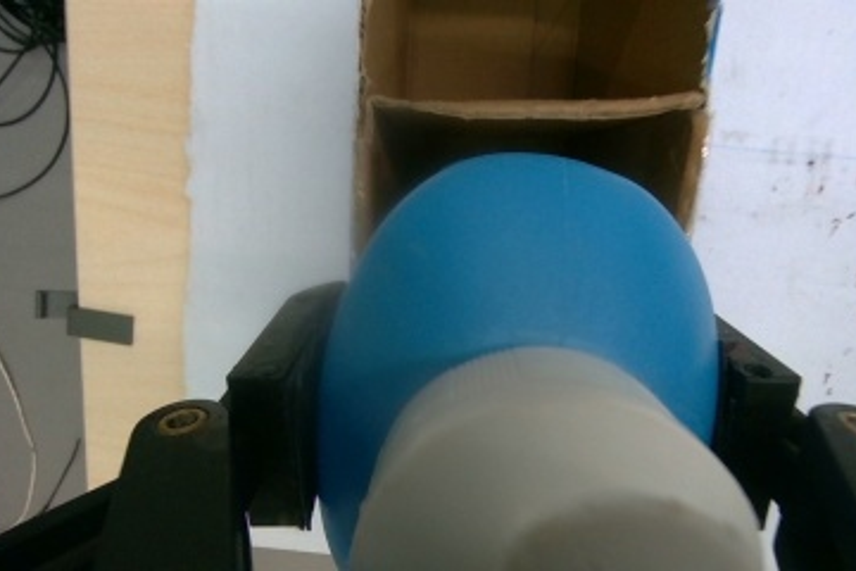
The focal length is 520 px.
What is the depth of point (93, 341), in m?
0.358
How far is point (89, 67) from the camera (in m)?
0.321
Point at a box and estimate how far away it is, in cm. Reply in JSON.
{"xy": [567, 77], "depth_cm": 29.1}
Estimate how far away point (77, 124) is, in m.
0.328
